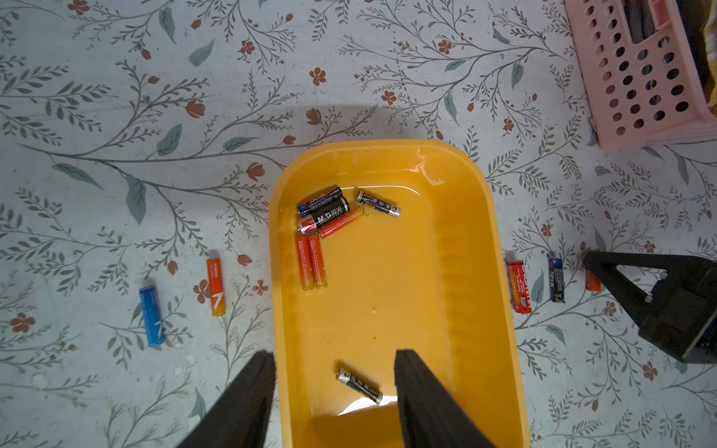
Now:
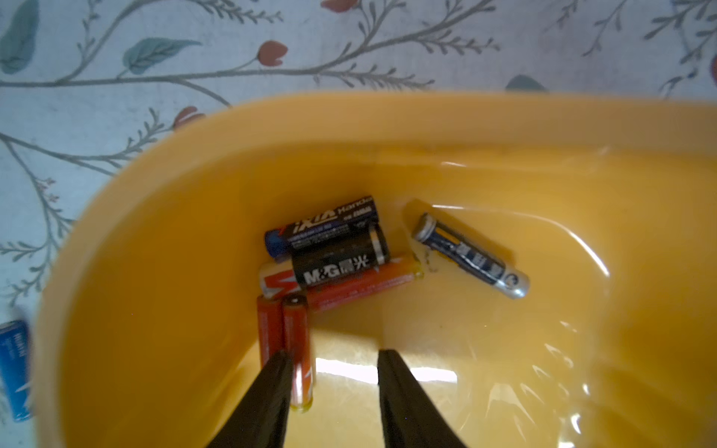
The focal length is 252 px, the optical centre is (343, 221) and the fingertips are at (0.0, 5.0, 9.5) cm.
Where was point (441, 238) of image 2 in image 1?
[366, 197]
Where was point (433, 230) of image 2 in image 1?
[363, 195]
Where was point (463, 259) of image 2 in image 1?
[376, 205]
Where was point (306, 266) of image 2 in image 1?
[317, 215]
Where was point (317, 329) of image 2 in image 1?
[325, 245]
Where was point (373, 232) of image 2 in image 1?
[342, 198]
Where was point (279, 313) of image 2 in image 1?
[307, 240]
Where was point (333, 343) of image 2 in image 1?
[333, 252]
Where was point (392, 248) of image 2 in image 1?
[350, 203]
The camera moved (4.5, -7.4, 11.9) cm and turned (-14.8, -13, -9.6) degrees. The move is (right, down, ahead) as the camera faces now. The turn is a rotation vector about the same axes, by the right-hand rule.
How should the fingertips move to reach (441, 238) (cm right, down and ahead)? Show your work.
Same point in image 1: (366, 197)
Lens distortion: small
Corrected for the turn = (366, 197) rotated by (14.8, 13, 9.6) degrees = (439, 135)
Shift in y = 135 - 238 = -103 px
Pixels from centre = 135 - 221 = -86 px
Depth = (focal length * move down - pixels from centre * move ahead) / shift = (252 * (-7.4) - (-86) * 11.9) / (-103) = (-1864.8 - (-1023.4)) / (-103) = -841.4 / (-103) = 8.2 cm
Right of the camera = (x - centre x) * depth / focal length = (441 - 343) * 8.2 / 252 = 3.2 cm
Down from the camera = (y - centre y) * depth / focal length = (238 - 221) * 8.2 / 252 = 0.6 cm
Offset = (right, down, depth) - fingertips = (3.2, 0.6, 8.2) - (0.0, 5.0, 9.5) = (3.2, -4.4, -1.3) cm
Would closing now pinch that exact spot? no
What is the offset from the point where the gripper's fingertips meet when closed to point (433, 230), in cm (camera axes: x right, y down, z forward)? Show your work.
Same point in image 1: (363, 195)
Lens distortion: small
Corrected for the turn = (363, 195) rotated by (14.8, 13, 9.6) degrees = (436, 132)
Shift in y = 132 - 230 = -98 px
Pixels from centre = 132 - 221 = -89 px
Depth = (focal length * move down - pixels from centre * move ahead) / shift = (252 * (-7.4) - (-89) * 11.9) / (-98) = (-1864.8 - (-1059.1)) / (-98) = -805.7 / (-98) = 8.2 cm
Right of the camera = (x - centre x) * depth / focal length = (433 - 343) * 8.2 / 252 = 2.9 cm
Down from the camera = (y - centre y) * depth / focal length = (230 - 221) * 8.2 / 252 = 0.3 cm
Offset = (right, down, depth) - fingertips = (2.9, 0.3, 8.2) - (0.0, 5.0, 9.5) = (2.9, -4.7, -1.3) cm
Would closing now pinch that exact spot? no
